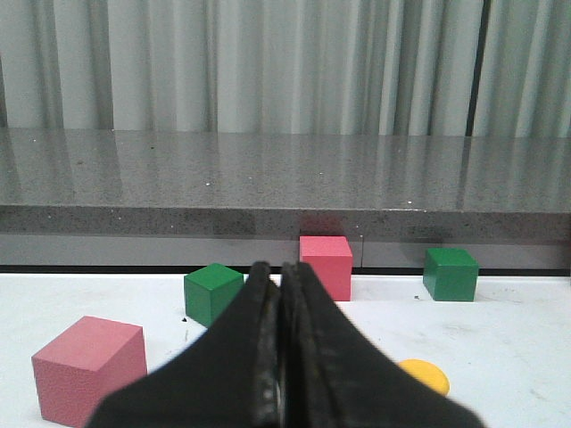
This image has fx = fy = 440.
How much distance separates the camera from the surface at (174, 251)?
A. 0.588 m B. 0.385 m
A
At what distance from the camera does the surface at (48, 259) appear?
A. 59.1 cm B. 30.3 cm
A
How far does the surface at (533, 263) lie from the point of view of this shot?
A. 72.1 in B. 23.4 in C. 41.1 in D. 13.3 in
B
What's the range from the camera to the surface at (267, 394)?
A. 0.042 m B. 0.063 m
B
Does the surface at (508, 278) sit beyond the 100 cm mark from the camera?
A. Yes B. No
B
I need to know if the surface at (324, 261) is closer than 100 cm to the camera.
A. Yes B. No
A
